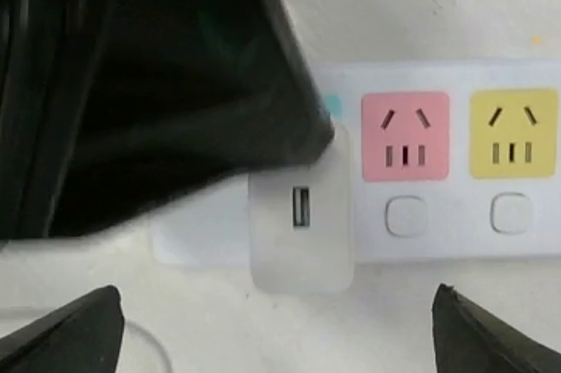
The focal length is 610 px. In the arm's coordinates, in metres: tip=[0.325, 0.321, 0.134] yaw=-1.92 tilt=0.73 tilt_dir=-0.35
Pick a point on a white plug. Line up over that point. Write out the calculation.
White plug: at (299, 205)
Where the gripper would land: (280, 272)
Error right in the image: about 0.006 m
Error up in the image: about 0.020 m
Image right, in the arm's axes = (cos(yaw), sin(yaw)) = (cos(-1.92), sin(-1.92)) = (-0.342, -0.940)
Image up, in the arm's axes = (-sin(yaw), cos(yaw)) = (0.940, -0.342)
Move = error right * image right + error up * image up = 0.006 * (-0.342, -0.940) + 0.020 * (0.940, -0.342) = (0.017, -0.012) m
Goal = tip + move = (0.325, 0.321) + (0.017, -0.012) = (0.342, 0.309) m
Length of the move = sqrt(0.017^2 + (-0.012)^2) = 0.021 m
Lined up to begin with (within 0.02 m)? 0.021 >= 0.02, so no
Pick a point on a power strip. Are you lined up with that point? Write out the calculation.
Power strip: at (481, 158)
Where the gripper would land: (280, 272)
Error right in the image: about 0.075 m
Error up in the image: about 0.033 m
Image right, in the arm's axes = (cos(yaw), sin(yaw)) = (cos(-1.92), sin(-1.92)) = (-0.342, -0.940)
Image up, in the arm's axes = (-sin(yaw), cos(yaw)) = (0.940, -0.342)
Move = error right * image right + error up * image up = 0.075 * (-0.342, -0.940) + 0.033 * (0.940, -0.342) = (0.005, -0.082) m
Goal = tip + move = (0.325, 0.321) + (0.005, -0.082) = (0.330, 0.239) m
Length of the move = sqrt(0.005^2 + (-0.082)^2) = 0.082 m
Lined up (within 0.02 m)? 0.082 >= 0.02, so no
